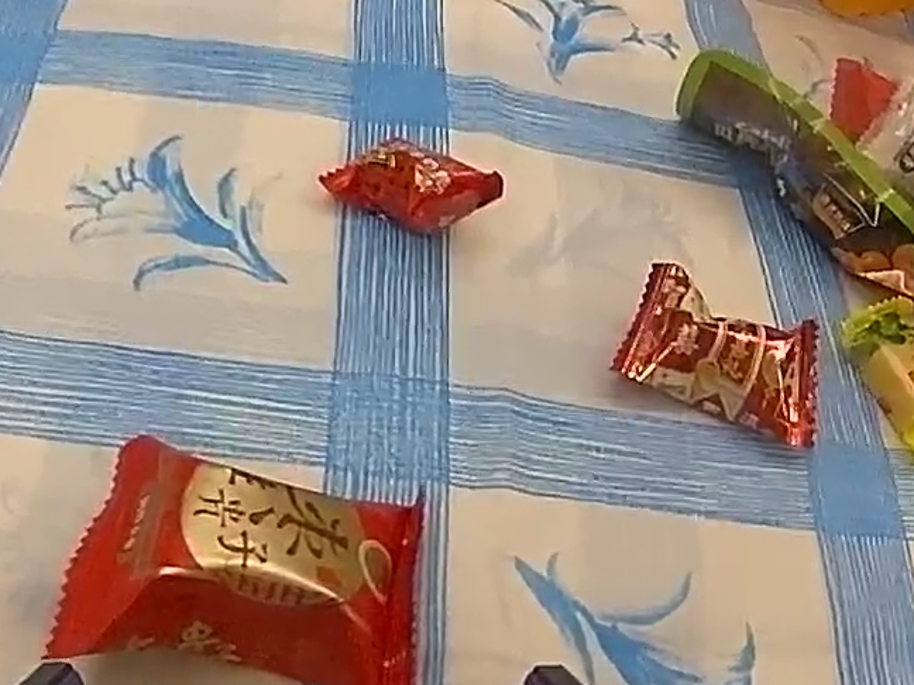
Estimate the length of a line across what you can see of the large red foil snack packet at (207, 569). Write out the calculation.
True span ≈ 6.5 cm
Opposite edges: (80, 543), (414, 612)
Span in pixels = √((414 − 80)² + (612 − 543)²) = 341 px
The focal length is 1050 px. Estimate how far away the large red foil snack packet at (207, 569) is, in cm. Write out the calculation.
Depth = focal length × true span ÷ span in pixels = 1050 × 6.5 ÷ 341 = 20.0 cm
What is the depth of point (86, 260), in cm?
25.5
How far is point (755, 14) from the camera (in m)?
0.355
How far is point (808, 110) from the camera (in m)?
0.270
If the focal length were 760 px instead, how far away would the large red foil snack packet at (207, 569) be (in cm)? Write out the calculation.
Depth = focal length × true span ÷ span in pixels = 760 × 6.5 ÷ 341 = 14.5 cm
